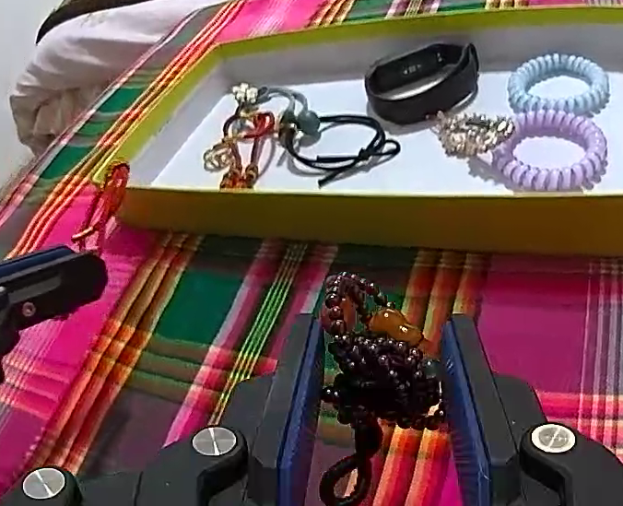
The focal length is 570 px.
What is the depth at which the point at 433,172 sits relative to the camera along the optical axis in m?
0.257

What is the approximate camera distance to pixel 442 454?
0.169 metres

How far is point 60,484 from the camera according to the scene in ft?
0.235

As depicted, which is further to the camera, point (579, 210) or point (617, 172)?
point (617, 172)

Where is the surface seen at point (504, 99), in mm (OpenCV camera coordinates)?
(100, -79, 276)

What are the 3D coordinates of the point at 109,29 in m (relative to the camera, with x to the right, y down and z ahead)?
(-0.294, -0.305, 0.725)

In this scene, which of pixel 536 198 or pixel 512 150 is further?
pixel 512 150

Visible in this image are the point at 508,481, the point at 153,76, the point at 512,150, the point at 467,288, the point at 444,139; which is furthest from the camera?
the point at 153,76

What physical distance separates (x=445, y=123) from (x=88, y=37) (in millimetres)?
654

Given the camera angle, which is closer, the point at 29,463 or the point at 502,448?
the point at 502,448

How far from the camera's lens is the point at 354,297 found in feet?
0.431

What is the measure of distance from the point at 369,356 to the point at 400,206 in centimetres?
10.4

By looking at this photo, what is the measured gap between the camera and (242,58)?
0.376 meters

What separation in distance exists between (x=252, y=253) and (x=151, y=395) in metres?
0.082

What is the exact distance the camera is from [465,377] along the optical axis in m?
0.095

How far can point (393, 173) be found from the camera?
0.869 feet

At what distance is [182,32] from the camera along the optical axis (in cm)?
51.3

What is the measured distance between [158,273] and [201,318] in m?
0.044

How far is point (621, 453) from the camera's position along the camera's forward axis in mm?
146

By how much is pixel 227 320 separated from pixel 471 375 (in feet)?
0.528

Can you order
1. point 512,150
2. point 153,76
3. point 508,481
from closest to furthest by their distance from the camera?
point 508,481
point 512,150
point 153,76

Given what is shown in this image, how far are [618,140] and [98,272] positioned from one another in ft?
0.749

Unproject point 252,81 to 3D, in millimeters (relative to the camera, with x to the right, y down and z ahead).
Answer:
(-43, -118, 381)
